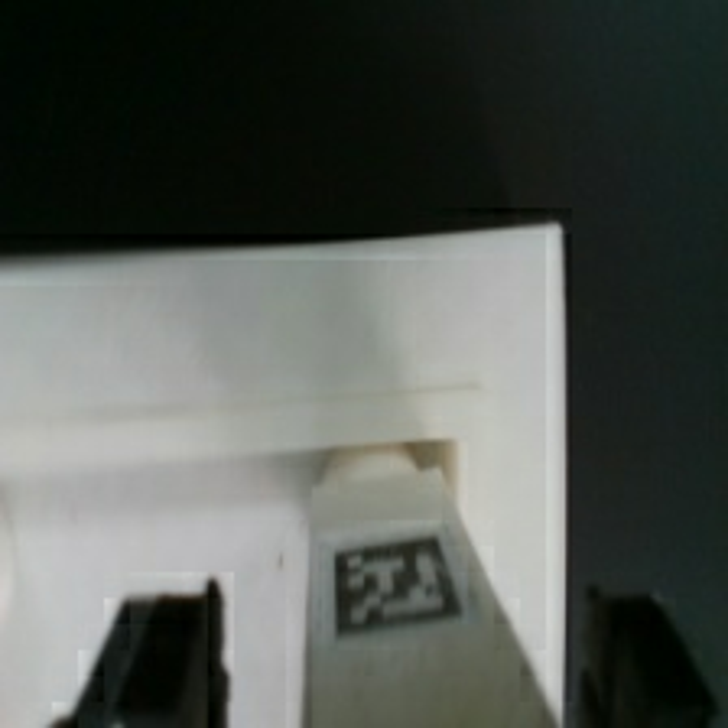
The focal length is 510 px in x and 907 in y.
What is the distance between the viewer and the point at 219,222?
140 mm

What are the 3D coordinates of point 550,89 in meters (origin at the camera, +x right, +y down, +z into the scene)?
(0.051, -0.042, 0.144)

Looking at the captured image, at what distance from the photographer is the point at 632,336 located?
0.495 ft

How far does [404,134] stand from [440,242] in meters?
0.033

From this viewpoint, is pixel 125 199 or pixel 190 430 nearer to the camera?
pixel 190 430

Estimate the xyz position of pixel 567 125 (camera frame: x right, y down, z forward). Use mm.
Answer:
(56, -37, 145)

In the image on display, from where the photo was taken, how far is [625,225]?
148mm

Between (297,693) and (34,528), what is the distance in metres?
0.076

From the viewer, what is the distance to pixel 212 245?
140 millimetres

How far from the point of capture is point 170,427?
0.115 m

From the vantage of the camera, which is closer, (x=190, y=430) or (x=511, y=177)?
(x=190, y=430)

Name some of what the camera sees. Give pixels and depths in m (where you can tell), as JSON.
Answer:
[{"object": "big white tray", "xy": [196, 359], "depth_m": 0.114}, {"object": "leg", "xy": [391, 580]}]

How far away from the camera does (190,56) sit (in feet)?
0.447

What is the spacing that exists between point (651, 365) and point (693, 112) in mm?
42

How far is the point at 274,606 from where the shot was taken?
0.145 meters

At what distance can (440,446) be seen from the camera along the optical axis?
121mm

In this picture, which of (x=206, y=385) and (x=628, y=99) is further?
(x=628, y=99)

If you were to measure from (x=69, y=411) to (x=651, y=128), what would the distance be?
0.156 m
